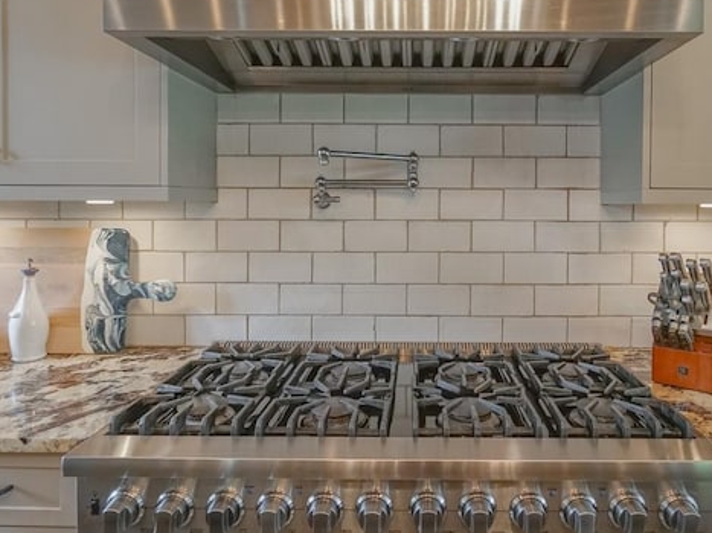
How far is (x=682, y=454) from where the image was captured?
40.9 inches

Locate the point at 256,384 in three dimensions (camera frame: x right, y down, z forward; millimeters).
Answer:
(-230, 277, 1428)

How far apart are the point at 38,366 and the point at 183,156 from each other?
0.70 m

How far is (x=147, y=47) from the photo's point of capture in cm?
137

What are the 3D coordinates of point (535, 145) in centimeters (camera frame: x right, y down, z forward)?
(54, -37, 176)

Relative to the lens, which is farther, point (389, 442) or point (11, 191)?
point (11, 191)

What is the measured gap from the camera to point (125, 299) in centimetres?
181

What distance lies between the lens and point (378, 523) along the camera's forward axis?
1.05m

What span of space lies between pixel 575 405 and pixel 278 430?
24.5 inches

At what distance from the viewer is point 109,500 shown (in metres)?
1.12

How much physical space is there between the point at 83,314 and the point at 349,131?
952 millimetres

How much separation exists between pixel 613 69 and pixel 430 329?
0.89 meters

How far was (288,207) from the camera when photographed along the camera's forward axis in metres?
1.84

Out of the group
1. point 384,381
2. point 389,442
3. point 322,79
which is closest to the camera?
point 389,442

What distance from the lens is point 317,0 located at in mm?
1188

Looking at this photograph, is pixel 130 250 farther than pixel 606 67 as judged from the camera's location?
Yes

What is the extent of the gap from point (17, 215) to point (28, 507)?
100cm

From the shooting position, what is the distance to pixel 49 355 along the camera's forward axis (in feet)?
5.88

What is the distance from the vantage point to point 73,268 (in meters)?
1.85

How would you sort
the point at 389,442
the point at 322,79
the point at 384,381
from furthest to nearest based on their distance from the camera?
the point at 322,79, the point at 384,381, the point at 389,442

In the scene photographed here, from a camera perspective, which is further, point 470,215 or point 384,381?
point 470,215

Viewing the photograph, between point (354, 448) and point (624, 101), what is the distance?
1.16m

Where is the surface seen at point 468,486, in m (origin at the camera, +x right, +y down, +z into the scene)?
(0.20, 0.39, 1.06)
